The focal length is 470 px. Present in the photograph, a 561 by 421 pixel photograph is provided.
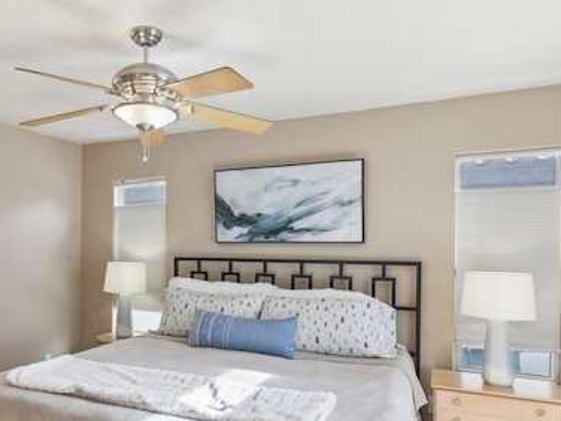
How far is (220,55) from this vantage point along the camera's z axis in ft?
8.51

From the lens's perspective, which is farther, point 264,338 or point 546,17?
point 264,338

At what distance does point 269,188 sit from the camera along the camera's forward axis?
388 centimetres

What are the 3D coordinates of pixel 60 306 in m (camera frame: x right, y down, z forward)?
(-2.13, 0.93, 4.24)

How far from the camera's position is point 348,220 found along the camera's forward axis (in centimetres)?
368

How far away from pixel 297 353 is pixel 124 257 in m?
2.15

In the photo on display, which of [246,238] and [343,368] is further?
[246,238]

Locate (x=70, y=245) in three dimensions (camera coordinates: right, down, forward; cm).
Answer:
(-209, 35, 441)

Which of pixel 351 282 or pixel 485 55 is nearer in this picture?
pixel 485 55

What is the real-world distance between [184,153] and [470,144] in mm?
2261

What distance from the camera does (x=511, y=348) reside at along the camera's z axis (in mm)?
3272

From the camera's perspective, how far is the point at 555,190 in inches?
131

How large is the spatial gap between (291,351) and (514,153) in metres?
1.97

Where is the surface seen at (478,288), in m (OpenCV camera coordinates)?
(1.12, 0.47, 2.92)

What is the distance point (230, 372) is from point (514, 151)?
236cm

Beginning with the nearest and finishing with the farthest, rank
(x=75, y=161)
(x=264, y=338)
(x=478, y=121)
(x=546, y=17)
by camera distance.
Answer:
(x=546, y=17)
(x=264, y=338)
(x=478, y=121)
(x=75, y=161)

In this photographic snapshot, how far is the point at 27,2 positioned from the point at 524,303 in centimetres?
295

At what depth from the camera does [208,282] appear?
3.68m

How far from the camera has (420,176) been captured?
3.56 meters

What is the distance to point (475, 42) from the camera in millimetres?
2643

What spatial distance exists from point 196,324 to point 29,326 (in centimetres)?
182

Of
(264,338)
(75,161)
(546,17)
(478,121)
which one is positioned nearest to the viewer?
(546,17)

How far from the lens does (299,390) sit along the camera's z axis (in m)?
2.24
